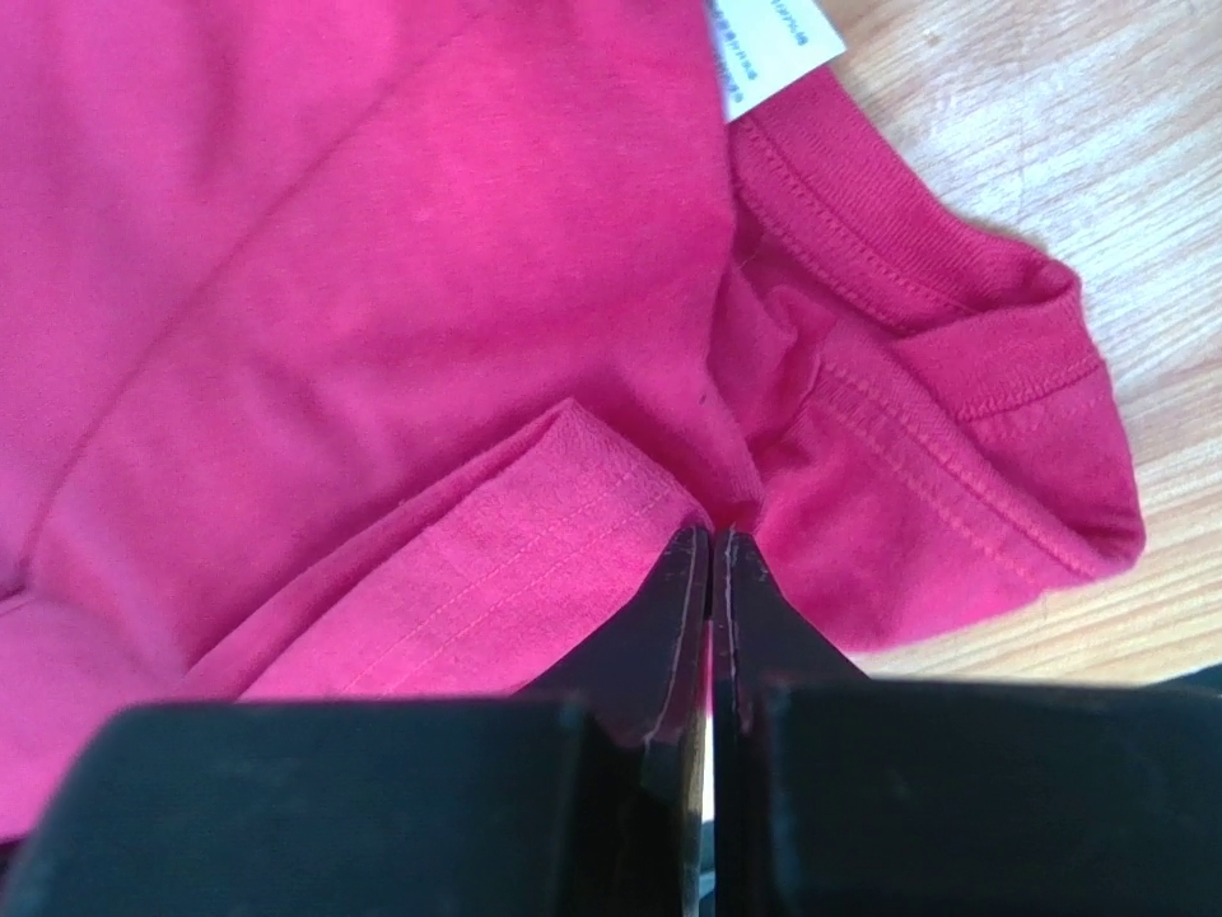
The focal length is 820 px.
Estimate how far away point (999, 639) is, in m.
0.199
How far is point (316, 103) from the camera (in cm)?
15.9
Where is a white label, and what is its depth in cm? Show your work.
Location: (778, 40)
Opposite edges: (720, 60), (840, 38)
Apparent size = √((840 - 720)² + (60 - 38)²) = 122 px
Actual size ≈ 2.1 cm
Depth = focal length · actual size / apparent size = 820 · 2.1 / 122 = 14.1 cm
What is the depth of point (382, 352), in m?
0.178
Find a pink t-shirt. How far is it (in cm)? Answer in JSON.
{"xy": [388, 320], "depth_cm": 17.5}
